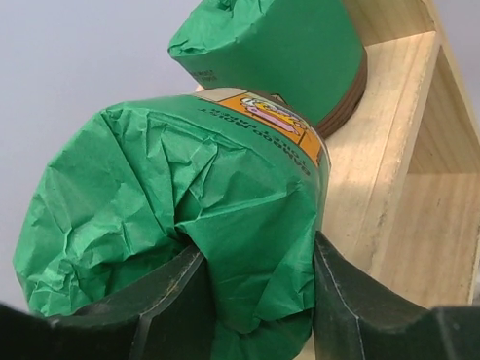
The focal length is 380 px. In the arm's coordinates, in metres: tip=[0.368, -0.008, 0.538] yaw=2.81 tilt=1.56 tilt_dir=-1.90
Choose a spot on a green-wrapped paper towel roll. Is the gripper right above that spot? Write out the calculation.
Green-wrapped paper towel roll: at (271, 31)
Spot straight below the gripper: (264, 235)
Offset right in the picture ≈ 0.005 m
Offset up in the picture ≈ 0.140 m
Picture right, in the arm's axes = (cos(yaw), sin(yaw)) = (cos(2.81), sin(2.81)) = (-0.946, 0.326)
Picture up, in the arm's axes = (-sin(yaw), cos(yaw)) = (-0.326, -0.946)
Move = offset right · picture right + offset up · picture up = 0.005 · (-0.946, 0.326) + 0.140 · (-0.326, -0.946) = (-0.050, -0.131) m
Goal = tip + move = (0.368, -0.008) + (-0.050, -0.131) = (0.318, -0.139) m
Distance to move = √((-0.050)² + (-0.131)²) = 0.140 m
Lined up (within 0.02 m)? 0.140 ≥ 0.02, so no
